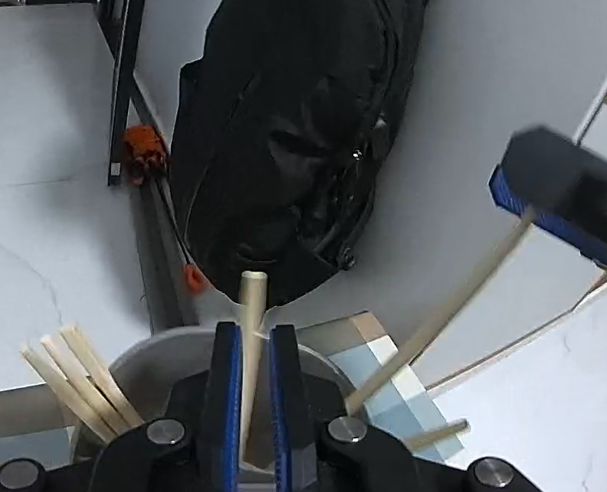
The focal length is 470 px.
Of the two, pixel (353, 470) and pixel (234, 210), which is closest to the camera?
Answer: pixel (353, 470)
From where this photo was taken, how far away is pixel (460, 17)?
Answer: 38.5 centimetres
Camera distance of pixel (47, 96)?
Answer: 124.2 centimetres
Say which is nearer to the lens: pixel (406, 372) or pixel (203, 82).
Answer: pixel (406, 372)
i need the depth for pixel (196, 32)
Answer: 90.5 centimetres
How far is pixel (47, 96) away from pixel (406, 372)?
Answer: 133.9 centimetres
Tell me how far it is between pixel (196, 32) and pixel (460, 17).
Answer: 68.3 centimetres
